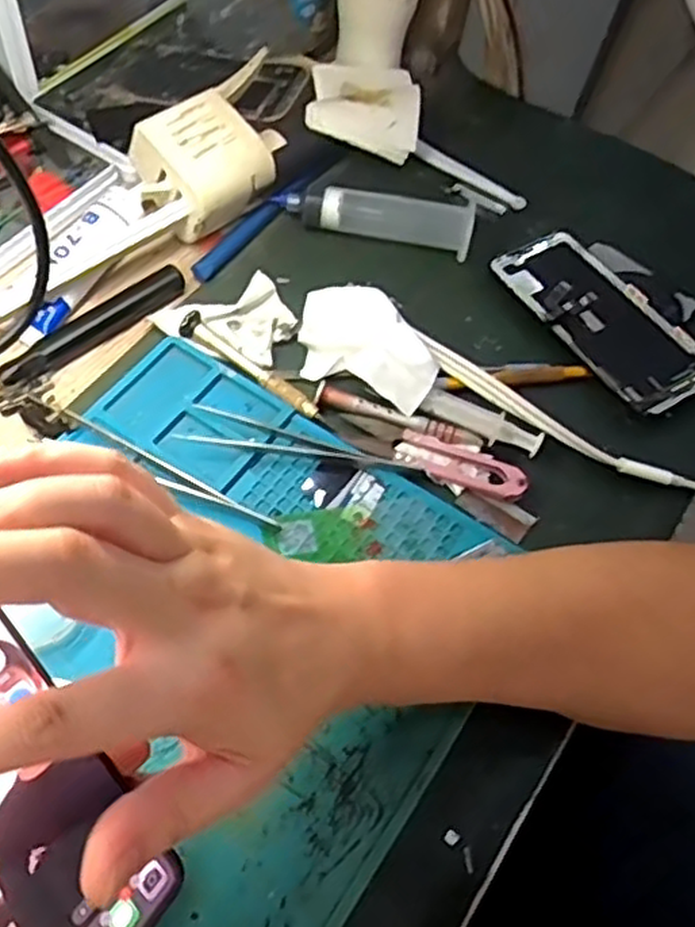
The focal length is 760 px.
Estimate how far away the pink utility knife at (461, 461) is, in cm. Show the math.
Edge pixels: (396, 445), (527, 488)
Real span across the line of sight ≈ 7.4 cm
Span in pixels = sqrt((527 - 396)^2 + (488 - 445)^2) = 138 px
Distance from the camera = focal length * real span / span in pixels = 760 * 7.4 / 138 = 40.8 cm
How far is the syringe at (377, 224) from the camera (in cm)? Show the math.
Edge pixels: (282, 195), (471, 238)
Real span across the line of sight ≈ 12.4 cm
Span in pixels = sqrt((471 - 282)^2 + (238 - 195)^2) = 194 px
Distance from the camera = focal length * real span / span in pixels = 760 * 12.4 / 194 = 48.6 cm
